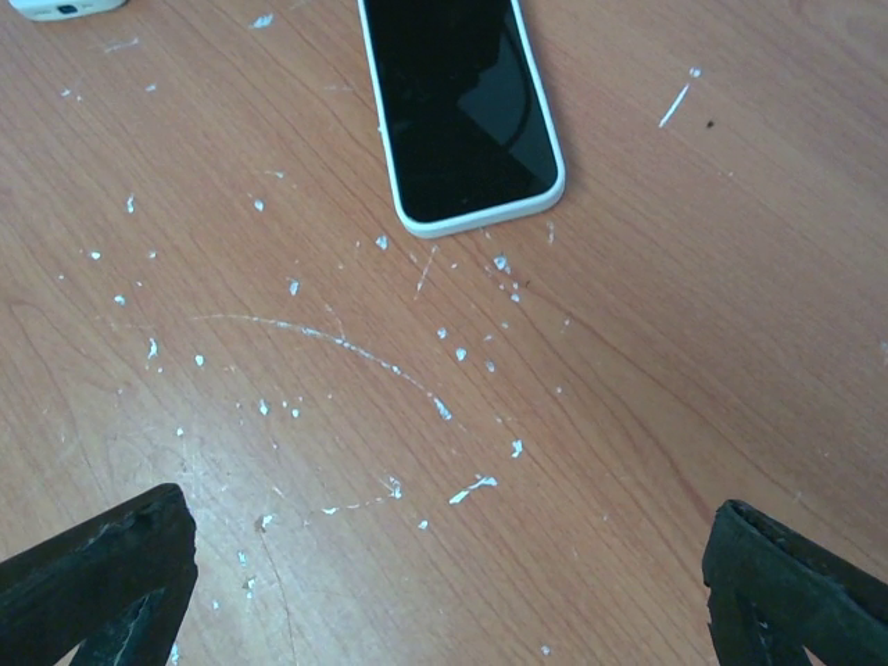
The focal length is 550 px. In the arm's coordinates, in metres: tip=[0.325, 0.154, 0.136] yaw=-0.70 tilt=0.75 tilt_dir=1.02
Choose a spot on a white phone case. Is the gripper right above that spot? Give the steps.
White phone case: pixel (479, 219)
Where the gripper would land: (496, 490)
Error right in the image ≈ -0.003 m
Error up in the image ≈ 0.114 m
Image right, in the arm's axes = (cos(yaw), sin(yaw)) = (cos(-0.70), sin(-0.70)) = (0.765, -0.644)
Image up, in the arm's axes = (-sin(yaw), cos(yaw)) = (0.644, 0.765)
Move = error right · image right + error up · image up = -0.003 · (0.765, -0.644) + 0.114 · (0.644, 0.765) = (0.071, 0.089) m
Target = tip + move = (0.325, 0.154) + (0.071, 0.089) = (0.396, 0.243) m
Length of the move = √(0.071² + 0.089²) = 0.114 m
Lined up (within 0.02 m)? 0.114 ≥ 0.02, so no
